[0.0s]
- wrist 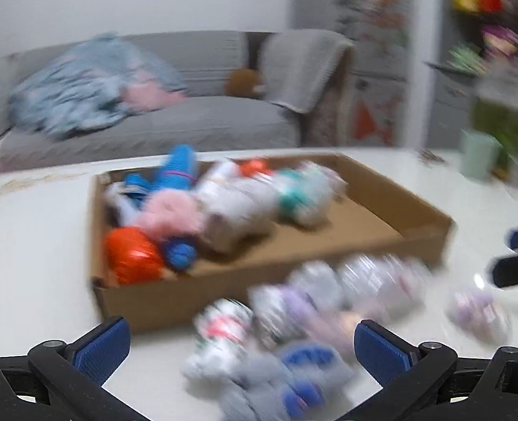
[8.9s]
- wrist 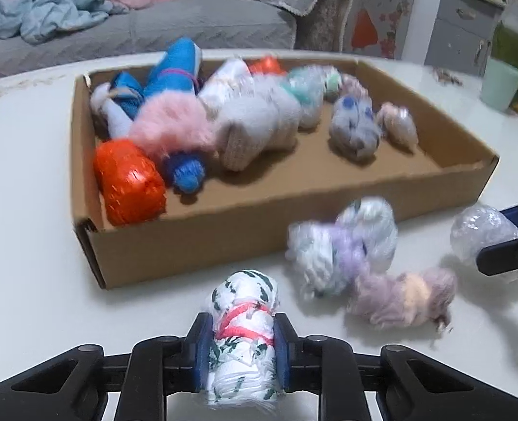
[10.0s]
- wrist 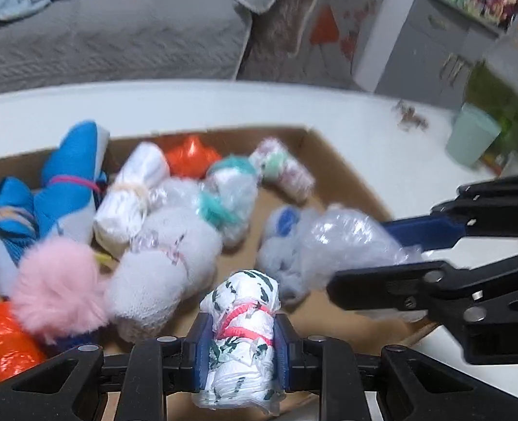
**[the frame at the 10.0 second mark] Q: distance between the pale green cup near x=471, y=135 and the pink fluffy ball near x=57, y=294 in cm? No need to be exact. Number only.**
55

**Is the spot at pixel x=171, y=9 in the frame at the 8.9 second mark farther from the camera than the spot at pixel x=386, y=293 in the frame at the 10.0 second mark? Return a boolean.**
true

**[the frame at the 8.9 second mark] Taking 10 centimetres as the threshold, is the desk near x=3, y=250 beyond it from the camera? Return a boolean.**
true

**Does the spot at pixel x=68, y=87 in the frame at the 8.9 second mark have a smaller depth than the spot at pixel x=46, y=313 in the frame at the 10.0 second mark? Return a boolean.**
false

